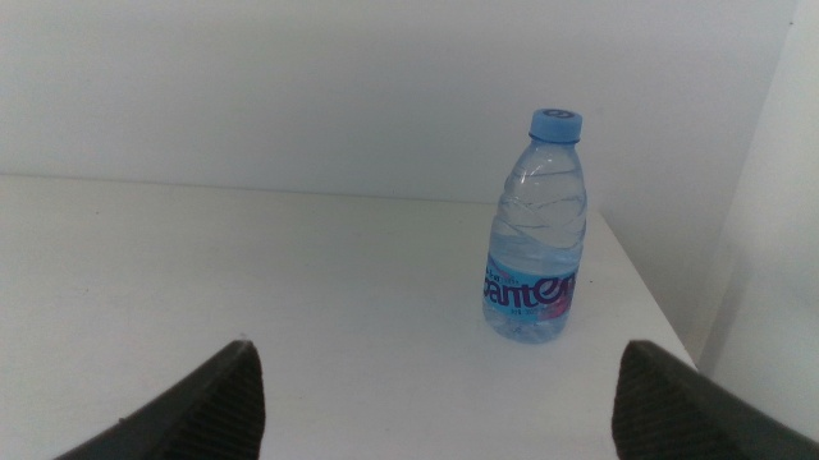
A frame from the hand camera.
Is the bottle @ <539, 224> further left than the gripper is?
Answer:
no
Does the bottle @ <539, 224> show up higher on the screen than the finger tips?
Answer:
yes
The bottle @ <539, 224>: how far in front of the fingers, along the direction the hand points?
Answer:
24.9 centimeters
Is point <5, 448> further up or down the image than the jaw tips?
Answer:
down
